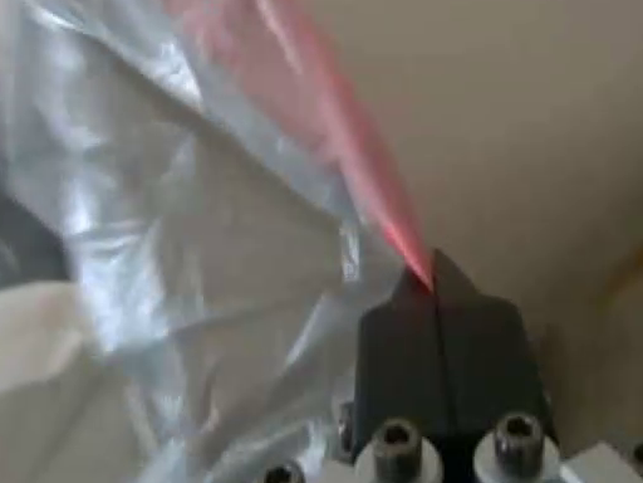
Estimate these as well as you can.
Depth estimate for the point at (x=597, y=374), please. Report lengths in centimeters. Approx. 62.7 cm
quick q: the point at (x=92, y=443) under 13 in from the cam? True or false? False
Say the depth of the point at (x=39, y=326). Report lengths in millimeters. Approx. 514 mm
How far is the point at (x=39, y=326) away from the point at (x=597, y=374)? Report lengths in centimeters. Approx. 53.3 cm
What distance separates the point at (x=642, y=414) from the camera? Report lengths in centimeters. Approx. 56.0 cm
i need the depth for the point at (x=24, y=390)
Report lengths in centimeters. Approx. 48.2 cm
